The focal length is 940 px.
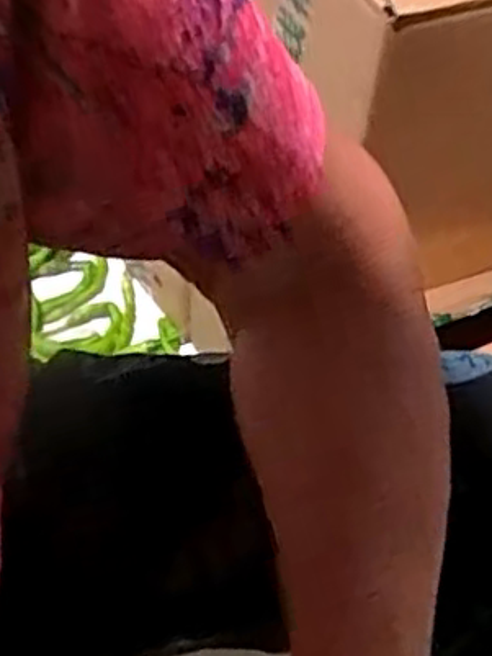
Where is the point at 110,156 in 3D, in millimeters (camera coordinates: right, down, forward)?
(-43, -54, 304)

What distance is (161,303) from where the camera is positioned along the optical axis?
953 mm

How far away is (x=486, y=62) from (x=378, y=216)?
31.0 centimetres

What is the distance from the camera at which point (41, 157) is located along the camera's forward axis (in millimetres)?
292

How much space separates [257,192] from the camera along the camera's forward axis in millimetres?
329

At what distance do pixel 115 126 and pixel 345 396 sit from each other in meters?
0.116

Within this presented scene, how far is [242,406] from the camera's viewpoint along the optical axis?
364 mm

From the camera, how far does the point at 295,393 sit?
1.080ft

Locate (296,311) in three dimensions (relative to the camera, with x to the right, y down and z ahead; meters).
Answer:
(0.018, -0.005, 0.334)

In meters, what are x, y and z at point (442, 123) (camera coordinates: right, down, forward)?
(0.132, -0.136, 0.641)

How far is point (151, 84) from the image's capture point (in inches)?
11.73

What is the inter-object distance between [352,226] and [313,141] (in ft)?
0.109

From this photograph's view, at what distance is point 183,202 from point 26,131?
0.061m

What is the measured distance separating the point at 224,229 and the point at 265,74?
54 millimetres

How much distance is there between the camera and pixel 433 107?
64.1 centimetres

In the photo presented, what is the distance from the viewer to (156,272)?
942mm

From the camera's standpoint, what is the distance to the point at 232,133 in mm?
318
